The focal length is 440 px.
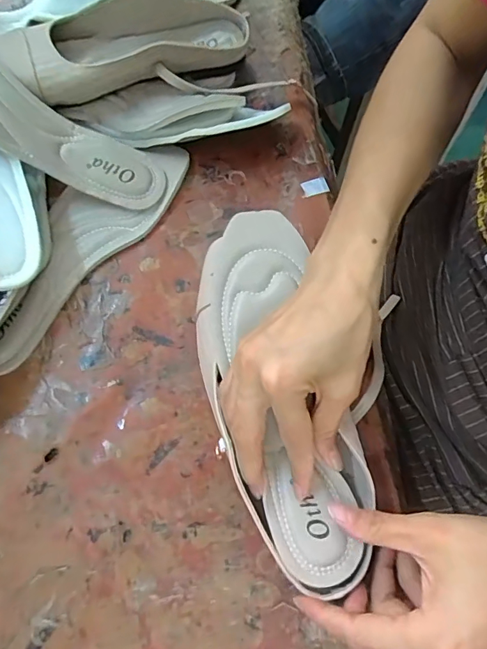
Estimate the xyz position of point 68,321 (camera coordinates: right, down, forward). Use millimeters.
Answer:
(-142, -2, 360)

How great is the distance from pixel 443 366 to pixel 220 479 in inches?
8.08

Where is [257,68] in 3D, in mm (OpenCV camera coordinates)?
(15, -260, 451)

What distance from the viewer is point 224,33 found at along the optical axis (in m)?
0.442

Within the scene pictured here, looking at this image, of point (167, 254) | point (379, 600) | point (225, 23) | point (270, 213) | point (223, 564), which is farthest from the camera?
point (225, 23)

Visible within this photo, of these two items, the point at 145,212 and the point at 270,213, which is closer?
the point at 270,213

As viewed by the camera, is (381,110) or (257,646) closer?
(257,646)

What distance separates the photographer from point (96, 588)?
0.294 meters

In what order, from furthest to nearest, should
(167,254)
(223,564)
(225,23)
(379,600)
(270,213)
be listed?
(225,23) > (167,254) > (270,213) > (223,564) > (379,600)

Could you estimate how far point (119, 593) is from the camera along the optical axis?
0.293 meters

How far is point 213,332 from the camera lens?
31.9 centimetres

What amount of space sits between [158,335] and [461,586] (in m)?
0.254

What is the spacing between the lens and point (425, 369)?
38.4cm

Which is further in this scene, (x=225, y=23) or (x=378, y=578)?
(x=225, y=23)

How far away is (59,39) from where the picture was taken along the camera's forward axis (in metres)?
0.417

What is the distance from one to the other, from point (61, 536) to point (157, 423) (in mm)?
98

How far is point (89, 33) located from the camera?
42.1 cm

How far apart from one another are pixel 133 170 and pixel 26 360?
180mm

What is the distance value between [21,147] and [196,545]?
324 mm

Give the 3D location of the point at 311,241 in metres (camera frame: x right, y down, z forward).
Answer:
(0.059, -0.072, 0.383)

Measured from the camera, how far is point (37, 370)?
1.132 feet

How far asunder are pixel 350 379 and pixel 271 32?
1.317ft

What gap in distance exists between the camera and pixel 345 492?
0.276 metres
